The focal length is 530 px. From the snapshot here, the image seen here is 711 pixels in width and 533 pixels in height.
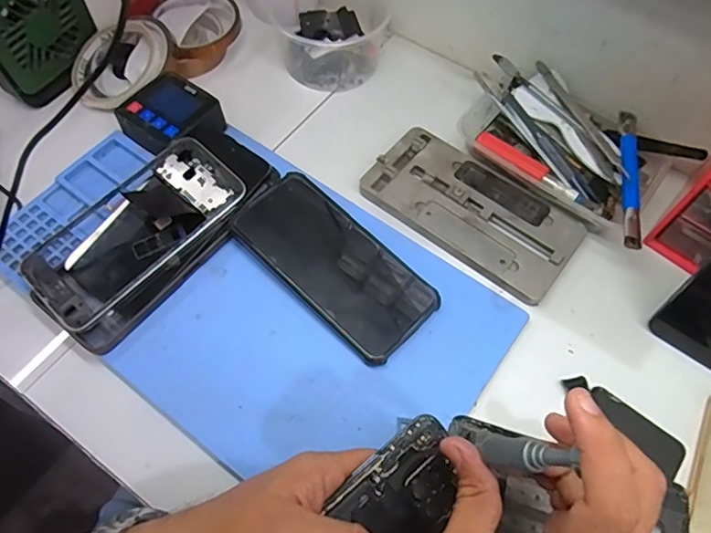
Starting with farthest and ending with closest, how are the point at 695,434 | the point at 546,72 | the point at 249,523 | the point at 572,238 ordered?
the point at 546,72 → the point at 572,238 → the point at 695,434 → the point at 249,523

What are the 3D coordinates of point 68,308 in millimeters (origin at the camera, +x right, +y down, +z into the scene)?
(-207, 31, 384)

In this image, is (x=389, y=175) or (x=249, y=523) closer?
(x=249, y=523)

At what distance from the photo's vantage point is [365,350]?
38.1 cm

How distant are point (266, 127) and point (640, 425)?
1.315 feet

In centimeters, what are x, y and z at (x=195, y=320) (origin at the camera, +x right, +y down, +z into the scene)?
(-12.0, 4.1, 39.8)

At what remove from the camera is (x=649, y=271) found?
1.440ft

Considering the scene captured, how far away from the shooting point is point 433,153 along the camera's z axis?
0.477m

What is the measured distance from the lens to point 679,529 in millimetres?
336

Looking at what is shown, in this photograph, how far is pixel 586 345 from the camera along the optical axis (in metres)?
0.409

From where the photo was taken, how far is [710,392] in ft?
1.271

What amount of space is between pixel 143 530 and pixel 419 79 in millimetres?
458

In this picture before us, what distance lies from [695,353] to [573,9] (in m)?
0.299

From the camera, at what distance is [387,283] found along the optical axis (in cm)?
40.7

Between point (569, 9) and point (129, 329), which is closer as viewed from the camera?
point (129, 329)

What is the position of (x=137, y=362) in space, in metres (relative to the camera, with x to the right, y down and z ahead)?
(-0.156, 0.069, 0.382)

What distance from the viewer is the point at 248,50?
560mm

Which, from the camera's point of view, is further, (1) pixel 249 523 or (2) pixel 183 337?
(2) pixel 183 337

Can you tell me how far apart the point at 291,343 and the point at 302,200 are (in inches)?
4.62

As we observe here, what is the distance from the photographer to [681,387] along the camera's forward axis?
15.41 inches

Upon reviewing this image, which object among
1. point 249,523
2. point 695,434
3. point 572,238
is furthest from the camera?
point 572,238

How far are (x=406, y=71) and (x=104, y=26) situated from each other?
303 millimetres

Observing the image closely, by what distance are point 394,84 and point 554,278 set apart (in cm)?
25.5
